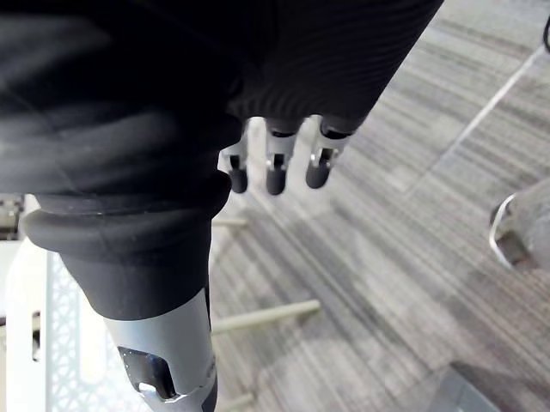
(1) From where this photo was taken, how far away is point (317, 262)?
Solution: 69.5 cm
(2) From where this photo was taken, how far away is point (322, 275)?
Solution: 68.2 cm
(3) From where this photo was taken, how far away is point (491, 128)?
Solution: 44.1 cm
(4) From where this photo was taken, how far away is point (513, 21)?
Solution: 41.4 cm
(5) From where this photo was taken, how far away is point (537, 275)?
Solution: 40.3 cm
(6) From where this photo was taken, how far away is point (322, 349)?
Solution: 68.8 cm
